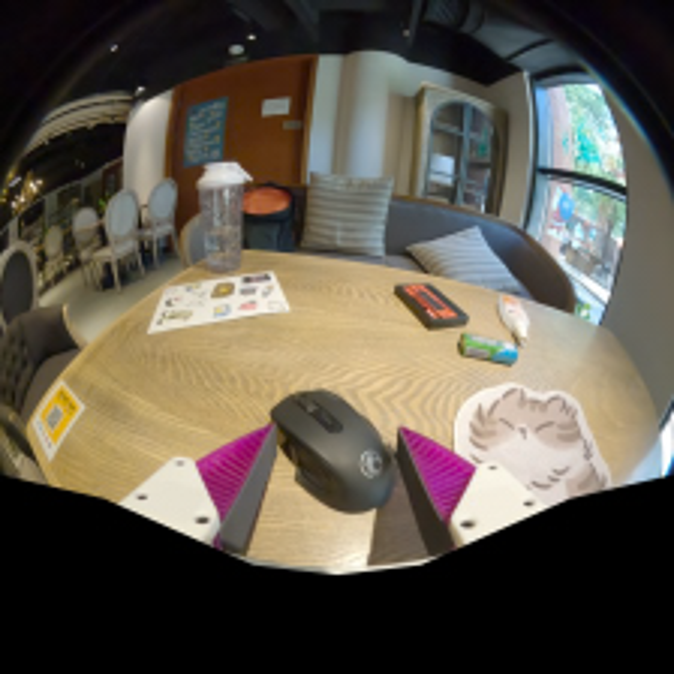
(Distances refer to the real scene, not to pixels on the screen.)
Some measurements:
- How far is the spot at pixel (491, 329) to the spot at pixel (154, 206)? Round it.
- Approx. 317 centimetres
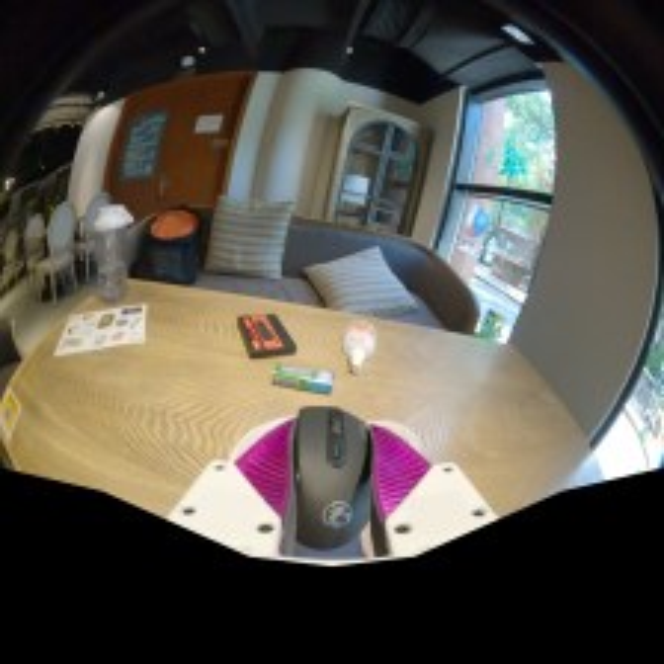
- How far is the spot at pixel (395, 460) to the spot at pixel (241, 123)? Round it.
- Approx. 294 centimetres
